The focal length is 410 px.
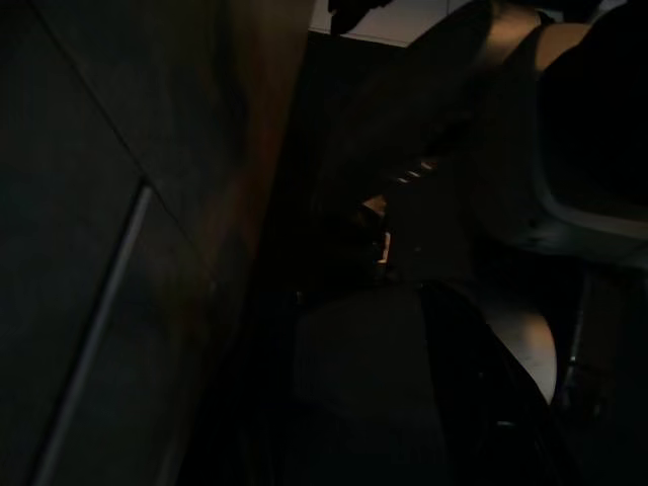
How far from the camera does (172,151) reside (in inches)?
12.93

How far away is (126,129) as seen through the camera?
257 mm

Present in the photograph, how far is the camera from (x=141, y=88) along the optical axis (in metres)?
0.266

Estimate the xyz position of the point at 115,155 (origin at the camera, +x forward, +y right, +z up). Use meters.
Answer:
(0.252, -0.128, 0.052)

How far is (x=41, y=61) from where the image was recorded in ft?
0.599

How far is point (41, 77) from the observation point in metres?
0.184

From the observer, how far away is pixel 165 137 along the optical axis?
311mm

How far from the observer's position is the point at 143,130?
0.277 metres

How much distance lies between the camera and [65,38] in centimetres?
19.4

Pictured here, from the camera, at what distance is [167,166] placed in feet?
1.062
